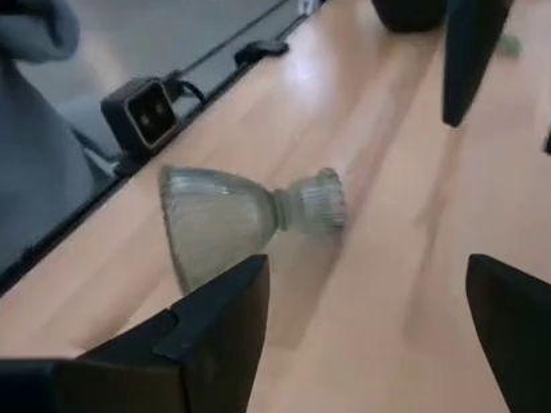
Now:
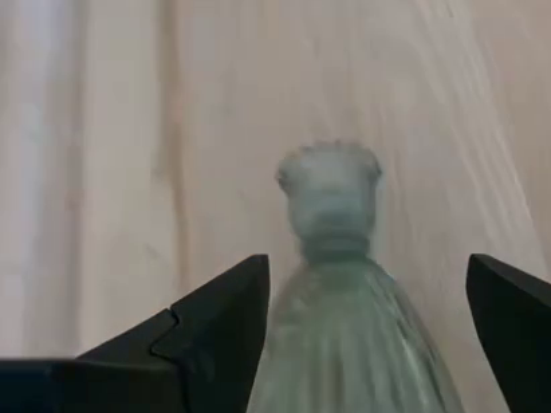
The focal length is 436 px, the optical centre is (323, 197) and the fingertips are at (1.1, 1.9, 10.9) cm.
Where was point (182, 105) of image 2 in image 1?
[453, 187]
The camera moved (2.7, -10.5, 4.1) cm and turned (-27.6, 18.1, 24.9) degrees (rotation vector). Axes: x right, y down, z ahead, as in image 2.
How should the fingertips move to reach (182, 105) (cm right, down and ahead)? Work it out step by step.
Match in image 1: (453, 187)
Lens distortion: small
Corrected for the turn = (453, 187) rotated by (27.6, -18.1, -24.9) degrees = (254, -66)
Parallax in y = -66 - 105 = -171 px
Pixels from centre = -66 - 197 = -263 px
Depth = (focal length * move down - pixels from centre * move ahead) / parallax = (436 * (-10.5) - (-263) * 4.1) / (-171) = (-4578 - (-1078.3)) / (-171) = -3499.7 / (-171) = 20.5 cm
Right of the camera = (x - centre x) * depth / focal length = (182 - 323) * 20.5 / 436 = -6.6 cm
Down from the camera = (y - centre y) * depth / focal length = (105 - 197) * 20.5 / 436 = -4.3 cm
From the fingertips = (right, down, depth) - fingertips = (-6.6, -4.3, 20.5) - (1.1, 1.9, 10.9) = (-7.7, -6.2, 9.6) cm
Between the fingers? no
